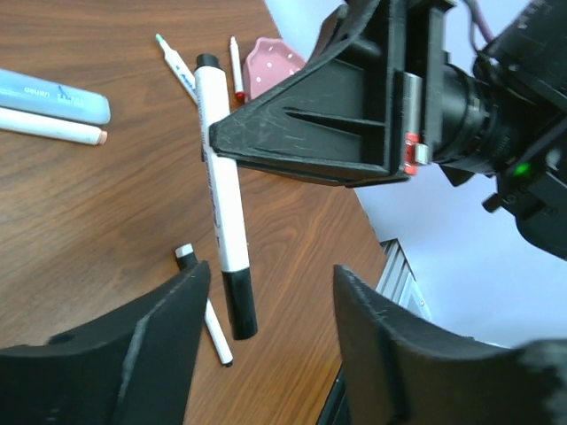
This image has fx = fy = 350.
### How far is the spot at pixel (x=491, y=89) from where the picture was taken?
20.3 centimeters

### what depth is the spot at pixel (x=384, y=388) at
7.2 centimeters

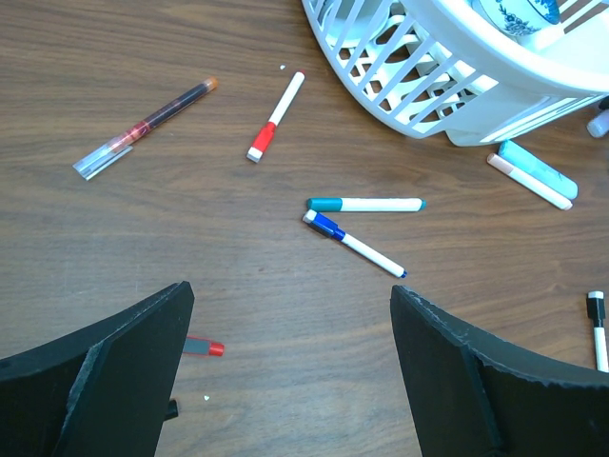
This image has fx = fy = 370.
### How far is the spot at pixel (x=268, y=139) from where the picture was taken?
33.4 centimeters

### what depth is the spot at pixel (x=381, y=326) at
33.8 centimeters

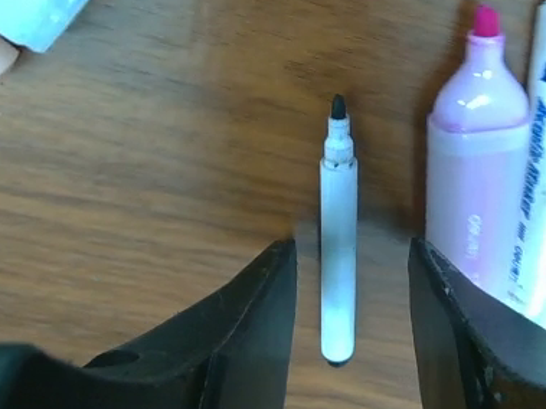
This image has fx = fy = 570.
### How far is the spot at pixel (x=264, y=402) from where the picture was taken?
10.3 centimeters

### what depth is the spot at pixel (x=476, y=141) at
12.3 centimeters

